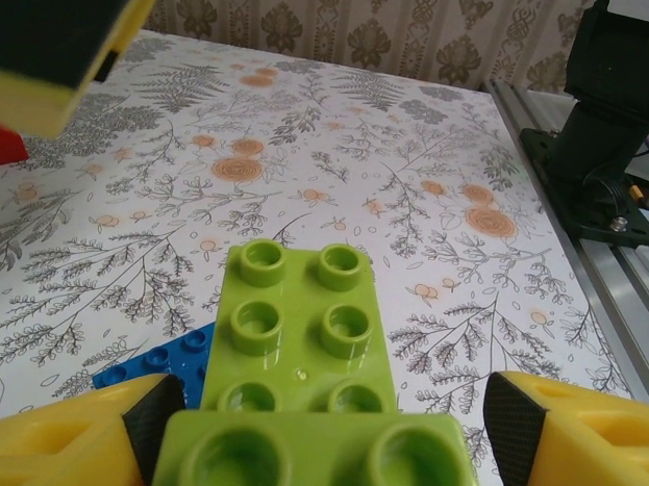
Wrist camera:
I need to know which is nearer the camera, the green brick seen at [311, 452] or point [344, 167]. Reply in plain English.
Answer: Going with the green brick seen at [311, 452].
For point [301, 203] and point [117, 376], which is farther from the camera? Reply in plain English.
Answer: Farther: point [301, 203]
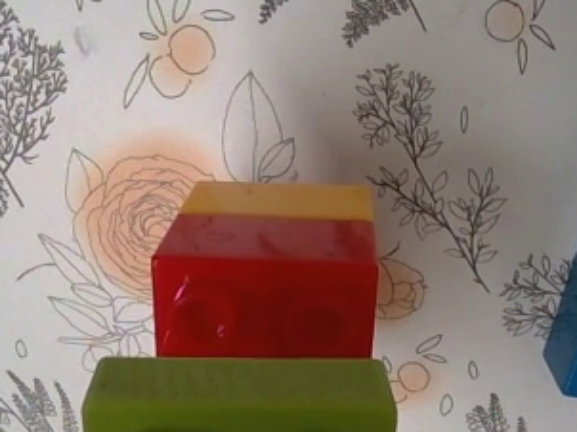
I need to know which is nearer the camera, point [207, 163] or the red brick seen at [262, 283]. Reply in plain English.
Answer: Going with the red brick seen at [262, 283].
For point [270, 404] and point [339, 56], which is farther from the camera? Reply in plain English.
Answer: Farther: point [339, 56]
